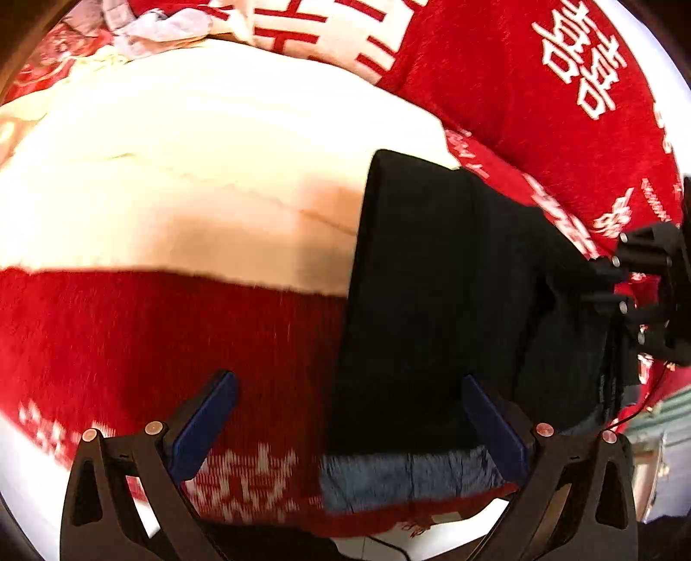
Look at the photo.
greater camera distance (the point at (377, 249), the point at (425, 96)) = the point at (425, 96)
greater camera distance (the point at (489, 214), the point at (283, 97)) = the point at (283, 97)
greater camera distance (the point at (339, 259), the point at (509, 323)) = the point at (339, 259)
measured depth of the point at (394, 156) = 11.6 cm
